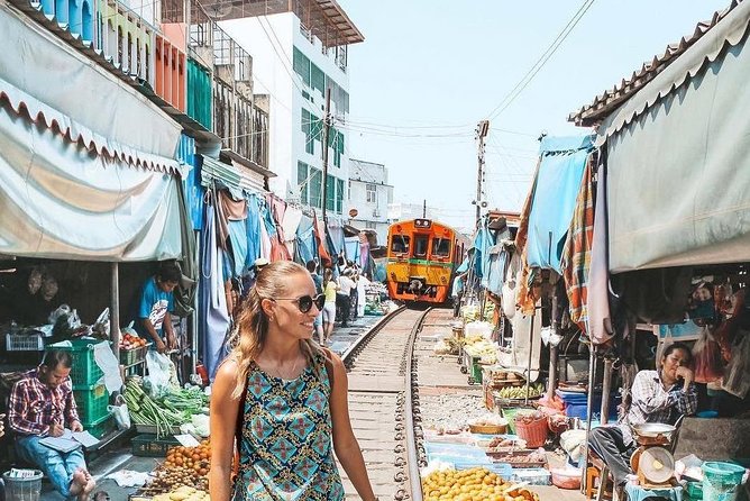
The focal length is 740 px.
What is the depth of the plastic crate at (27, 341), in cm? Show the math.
Opposite edges: (5, 342), (44, 342)
Physical size ≈ 36.2 cm
Size in pixels = 44 - 5 = 39 px
Depth = focal length · physical size / size in pixels = 740 · 36.2 / 39 = 686.9 cm
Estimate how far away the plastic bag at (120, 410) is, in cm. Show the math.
Opposite edges: (113, 395), (127, 430)
Physical size ≈ 37.4 cm
Size in pixels = √((127 - 113)² + (430 - 395)²) = 38 px
Depth = focal length · physical size / size in pixels = 740 · 37.4 / 38 = 728.3 cm
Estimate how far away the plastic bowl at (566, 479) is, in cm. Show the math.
Opposite edges: (551, 479), (582, 479)
Physical size ≈ 30.5 cm
Size in pixels = 582 - 551 = 31 px
Depth = focal length · physical size / size in pixels = 740 · 30.5 / 31 = 728.1 cm
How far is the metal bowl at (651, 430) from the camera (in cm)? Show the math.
Opposite edges: (633, 430), (675, 430)
Physical size ≈ 33.4 cm
Size in pixels = 675 - 633 = 42 px
Depth = focal length · physical size / size in pixels = 740 · 33.4 / 42 = 588.5 cm
